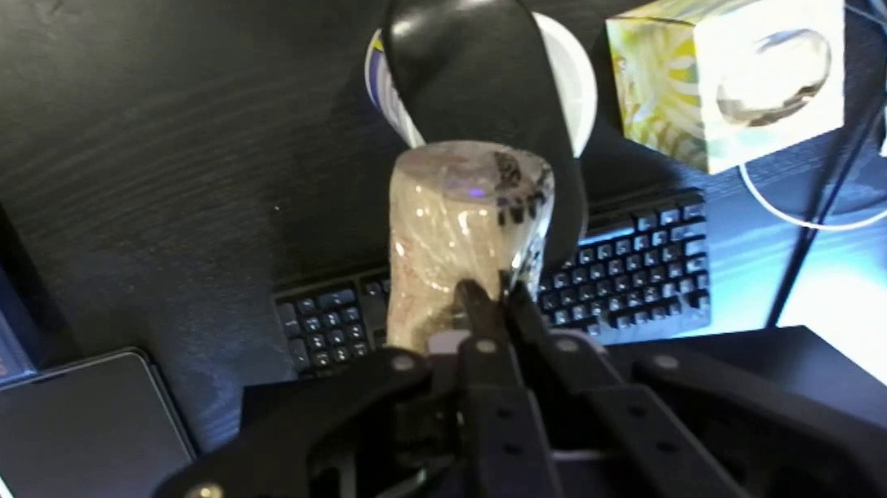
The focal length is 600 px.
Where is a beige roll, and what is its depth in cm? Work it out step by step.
Position in the image: (472, 188)
Edges: (390, 245), (542, 248)
Size in the image = √((542 − 390)² + (248 − 245)²) = 152 px
True size ≈ 4.5 cm
Depth = focal length × true size ÷ size in the image = 600 × 4.5 ÷ 152 = 17.8 cm
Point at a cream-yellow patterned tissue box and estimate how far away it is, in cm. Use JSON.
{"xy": [727, 51], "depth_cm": 41.6}
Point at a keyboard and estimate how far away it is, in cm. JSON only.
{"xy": [629, 291], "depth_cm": 60.0}
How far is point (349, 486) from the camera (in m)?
0.112
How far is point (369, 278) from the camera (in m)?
0.561
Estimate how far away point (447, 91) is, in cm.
28.6
